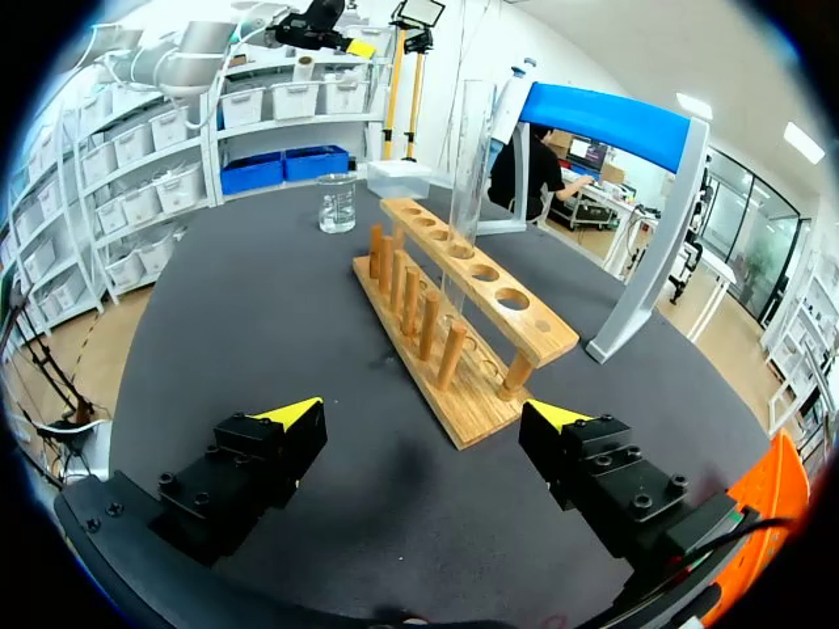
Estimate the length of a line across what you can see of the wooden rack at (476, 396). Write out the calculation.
Actual size ~ 10.2 cm
Opposite edges: (404, 362), (492, 261)
Apparent size = sqrt((492 - 404)**2 + (362 - 261)**2) = 134 px
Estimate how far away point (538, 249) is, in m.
0.430
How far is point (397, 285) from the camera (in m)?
0.237
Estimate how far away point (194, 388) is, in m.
0.168
